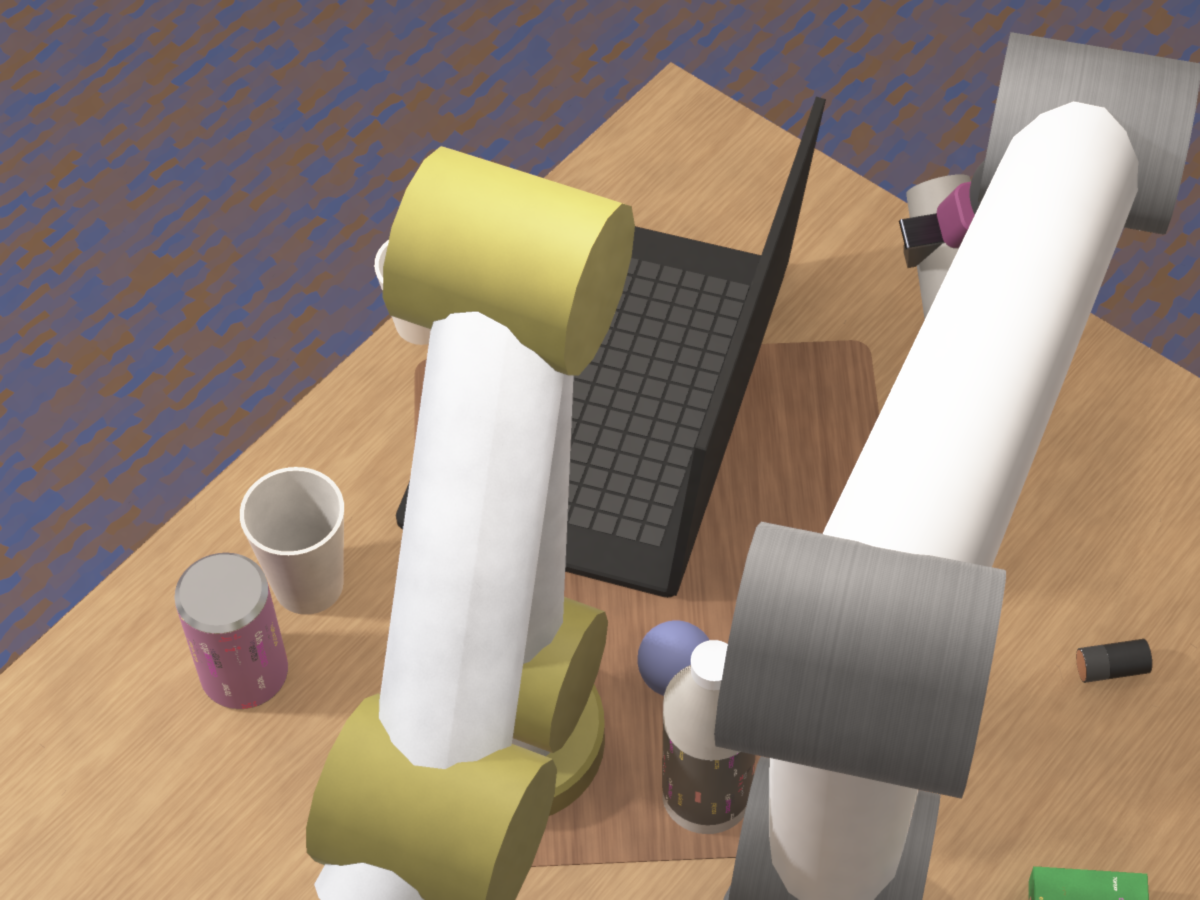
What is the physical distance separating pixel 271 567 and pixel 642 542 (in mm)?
285

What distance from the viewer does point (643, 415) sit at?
6.134ft

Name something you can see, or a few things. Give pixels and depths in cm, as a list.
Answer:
- bottle [691, 754]: 158.3 cm
- can [232, 630]: 164.5 cm

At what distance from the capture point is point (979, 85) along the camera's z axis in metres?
3.075

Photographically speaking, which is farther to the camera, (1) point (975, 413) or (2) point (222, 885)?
(2) point (222, 885)

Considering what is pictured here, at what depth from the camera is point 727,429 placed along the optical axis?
5.883 ft

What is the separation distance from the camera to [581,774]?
1.673m

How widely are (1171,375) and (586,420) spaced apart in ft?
1.556

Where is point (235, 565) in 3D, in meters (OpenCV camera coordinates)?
(-0.258, 0.082, 1.670)

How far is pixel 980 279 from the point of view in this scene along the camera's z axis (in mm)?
1281

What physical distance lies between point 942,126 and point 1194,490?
1279mm

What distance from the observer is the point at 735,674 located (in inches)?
41.90

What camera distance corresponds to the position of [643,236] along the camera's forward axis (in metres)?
1.971

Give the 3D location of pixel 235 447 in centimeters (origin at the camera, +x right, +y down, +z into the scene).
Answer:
(-42.9, -0.3, 277.3)

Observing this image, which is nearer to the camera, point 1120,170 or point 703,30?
point 1120,170

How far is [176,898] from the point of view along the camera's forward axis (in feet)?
5.447

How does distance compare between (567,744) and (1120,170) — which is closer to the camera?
(1120,170)

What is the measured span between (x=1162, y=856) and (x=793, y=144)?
2.319 feet
